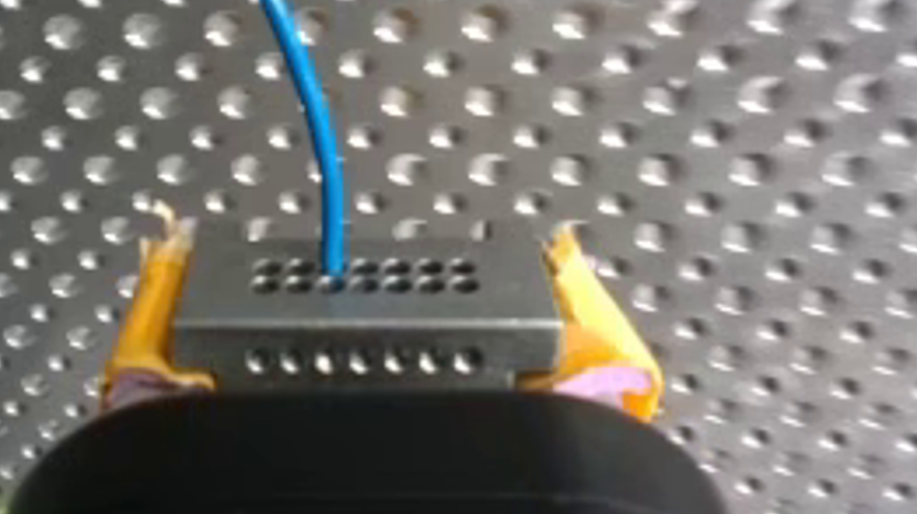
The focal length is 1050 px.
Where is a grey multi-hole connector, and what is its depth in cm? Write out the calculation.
Pixel: (439, 312)
Edge pixels: (180, 304), (554, 304)
Size in pixels = 554 - 180 = 374 px
Physical size: about 4.1 cm
Distance = focal length * physical size / size in pixels = 1050 * 4.1 / 374 = 11.5 cm
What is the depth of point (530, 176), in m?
0.256
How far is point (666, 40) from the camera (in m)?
0.230
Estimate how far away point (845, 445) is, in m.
0.289
